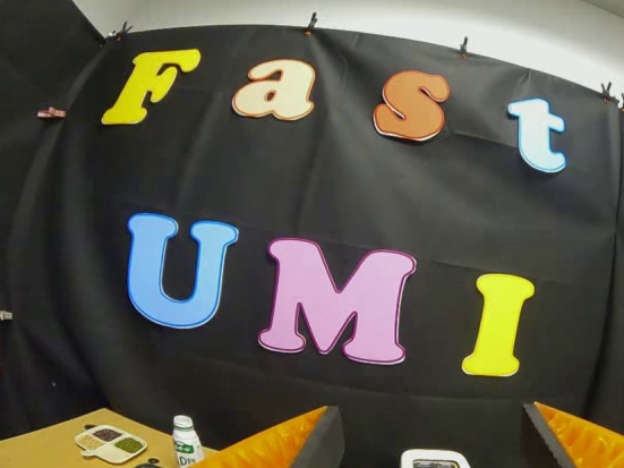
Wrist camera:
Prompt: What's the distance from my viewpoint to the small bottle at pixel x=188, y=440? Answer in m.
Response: 0.581 metres

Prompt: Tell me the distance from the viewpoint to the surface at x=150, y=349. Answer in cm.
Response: 91.0 centimetres

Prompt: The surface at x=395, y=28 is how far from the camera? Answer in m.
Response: 1.220 metres

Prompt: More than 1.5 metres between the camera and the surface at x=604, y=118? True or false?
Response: false

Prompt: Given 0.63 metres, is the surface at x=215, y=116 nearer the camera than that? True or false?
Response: false

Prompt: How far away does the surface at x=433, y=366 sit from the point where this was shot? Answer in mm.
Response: 840 millimetres

